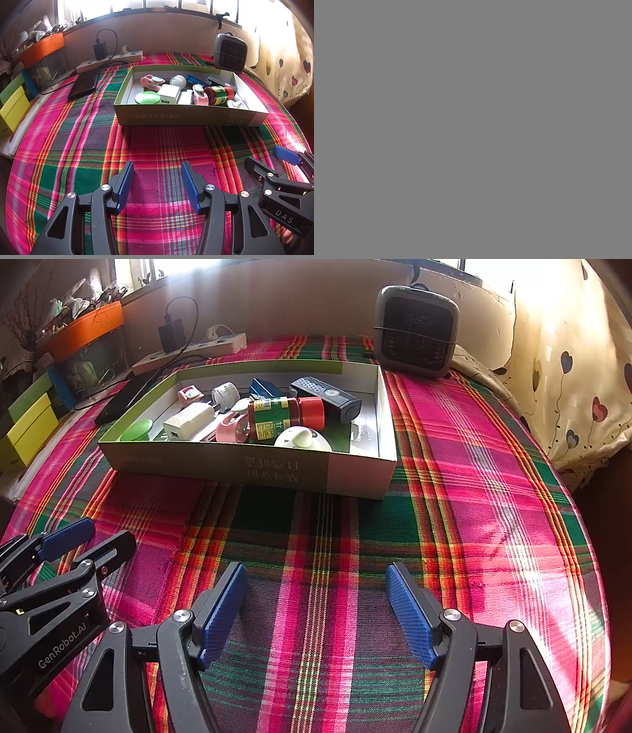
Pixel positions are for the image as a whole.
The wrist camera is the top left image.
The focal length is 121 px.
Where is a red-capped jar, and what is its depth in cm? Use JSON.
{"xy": [219, 95], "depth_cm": 16.7}
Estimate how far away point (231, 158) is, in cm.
12.9
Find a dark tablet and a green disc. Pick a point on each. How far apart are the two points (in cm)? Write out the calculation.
Dark tablet: pixel (84, 83), depth ≈ 25.0 cm
Green disc: pixel (148, 98), depth ≈ 14.6 cm
Gap in the image plane ≈ 19.2 cm
Depth gap = 25.0 - 14.6 = 10.4 cm
Total distance = √(gap in the image plane² + depth gap²) = √(19.2² + 10.4²) = 21.8 cm
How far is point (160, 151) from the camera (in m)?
0.14
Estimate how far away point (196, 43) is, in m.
0.40
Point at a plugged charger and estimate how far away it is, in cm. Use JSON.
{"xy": [100, 51], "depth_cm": 32.0}
